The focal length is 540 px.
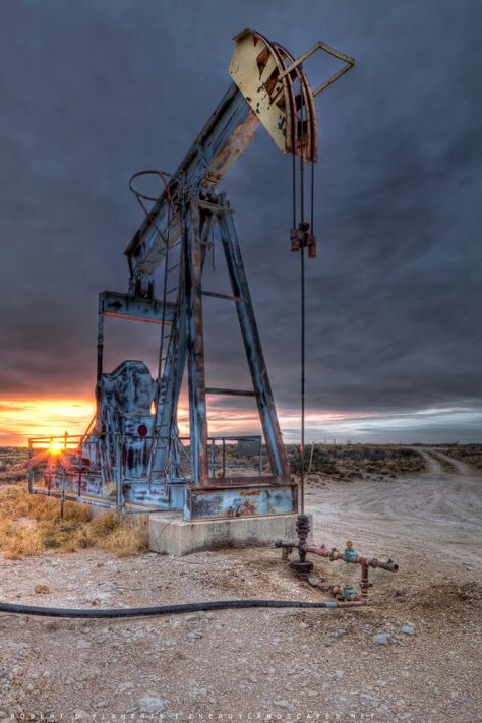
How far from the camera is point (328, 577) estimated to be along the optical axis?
6094 mm

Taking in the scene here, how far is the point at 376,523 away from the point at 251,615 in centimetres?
744

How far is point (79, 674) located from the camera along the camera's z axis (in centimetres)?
346

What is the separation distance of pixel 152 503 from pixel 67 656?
4918mm

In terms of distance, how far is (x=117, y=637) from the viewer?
13.2ft

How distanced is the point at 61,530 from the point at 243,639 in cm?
547

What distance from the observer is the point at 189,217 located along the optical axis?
8148 millimetres

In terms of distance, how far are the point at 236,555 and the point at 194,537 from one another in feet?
1.79

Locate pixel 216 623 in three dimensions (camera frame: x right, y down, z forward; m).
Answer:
(-0.20, 2.08, 4.31)

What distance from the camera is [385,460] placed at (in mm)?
35781

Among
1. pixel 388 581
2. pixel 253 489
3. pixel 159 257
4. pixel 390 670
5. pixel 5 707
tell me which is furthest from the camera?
pixel 159 257

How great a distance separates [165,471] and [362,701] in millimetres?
6030

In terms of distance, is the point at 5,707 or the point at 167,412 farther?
the point at 167,412

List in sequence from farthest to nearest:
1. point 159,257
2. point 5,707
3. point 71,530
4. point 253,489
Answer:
1. point 159,257
2. point 71,530
3. point 253,489
4. point 5,707

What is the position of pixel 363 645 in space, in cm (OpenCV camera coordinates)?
(90, 208, 398)

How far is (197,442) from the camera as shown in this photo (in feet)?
23.5

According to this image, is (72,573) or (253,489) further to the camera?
(253,489)

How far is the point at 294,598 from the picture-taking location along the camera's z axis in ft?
16.5

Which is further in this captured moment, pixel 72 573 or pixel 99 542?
pixel 99 542

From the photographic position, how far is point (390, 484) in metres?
21.0

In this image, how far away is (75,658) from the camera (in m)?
3.68

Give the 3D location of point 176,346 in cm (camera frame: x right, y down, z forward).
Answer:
(-105, -25, 887)

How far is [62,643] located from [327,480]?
19067 mm
